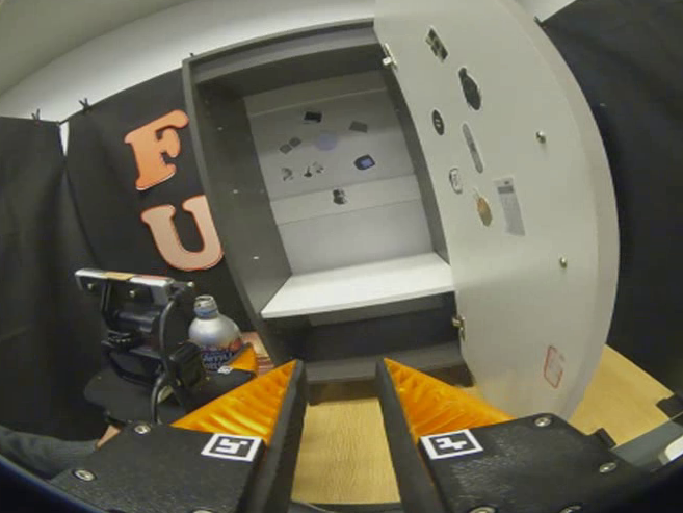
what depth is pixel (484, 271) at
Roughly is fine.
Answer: 15 in
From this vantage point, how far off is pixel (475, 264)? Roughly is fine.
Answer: 16 in
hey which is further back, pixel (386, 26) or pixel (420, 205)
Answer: Pixel (420, 205)
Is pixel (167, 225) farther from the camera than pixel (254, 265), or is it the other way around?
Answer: Pixel (167, 225)
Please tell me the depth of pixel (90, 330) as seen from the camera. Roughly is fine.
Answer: 41 in
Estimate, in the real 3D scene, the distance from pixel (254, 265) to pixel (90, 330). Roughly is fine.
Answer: 38 in
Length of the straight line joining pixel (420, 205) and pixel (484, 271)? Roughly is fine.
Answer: 22 in
